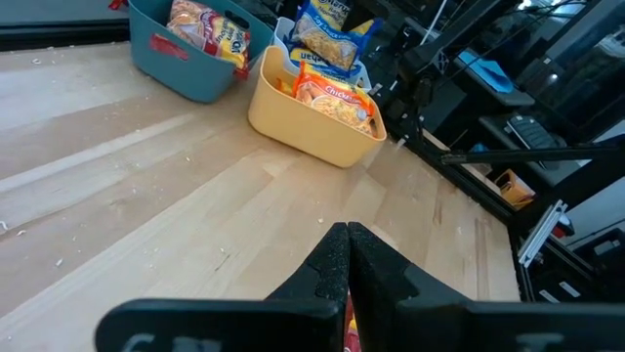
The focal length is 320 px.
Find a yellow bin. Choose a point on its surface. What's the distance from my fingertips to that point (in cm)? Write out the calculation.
Where the fingertips would meet: at (344, 234), depth ≈ 11.0 cm
Yellow bin: at (283, 118), depth ≈ 43.8 cm
Forward = object depth - fingertip depth = 43.8 - 11.0 = 32.8 cm
Right of the fingertips ≈ -5.4 cm
Down from the fingertips ≈ -10.3 cm
Distance = sqrt(forward^2 + right^2 + down^2) = sqrt(32.8^2 + (-5.4)^2 + (-10.3)^2) = 34.8 cm
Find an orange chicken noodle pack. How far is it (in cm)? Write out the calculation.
Location: (328, 94)
Opposite edges: (296, 79), (372, 115)
Apparent size = sqrt((372 - 296)^2 + (115 - 79)^2) = 84 px
True size ≈ 12.9 cm
Distance from the camera = focal length * true size / apparent size = 320 * 12.9 / 84 = 49.1 cm
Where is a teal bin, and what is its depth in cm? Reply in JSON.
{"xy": [196, 73], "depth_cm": 39.8}
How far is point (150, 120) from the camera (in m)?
0.370
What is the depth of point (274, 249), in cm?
33.9
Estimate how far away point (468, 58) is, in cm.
105.0
